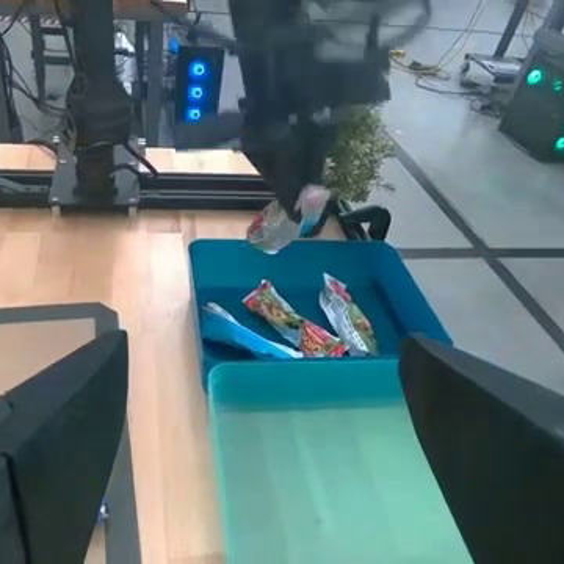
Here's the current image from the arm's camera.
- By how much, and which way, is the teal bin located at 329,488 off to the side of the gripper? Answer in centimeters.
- Roughly 9.3cm to the right.
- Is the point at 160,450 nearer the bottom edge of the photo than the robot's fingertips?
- Yes.
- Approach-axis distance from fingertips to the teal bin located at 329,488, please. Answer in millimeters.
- Around 255mm forward.
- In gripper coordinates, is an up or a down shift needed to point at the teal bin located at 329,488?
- Move down.
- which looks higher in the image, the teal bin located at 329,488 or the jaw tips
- In the image, the jaw tips appear higher than the teal bin located at 329,488.
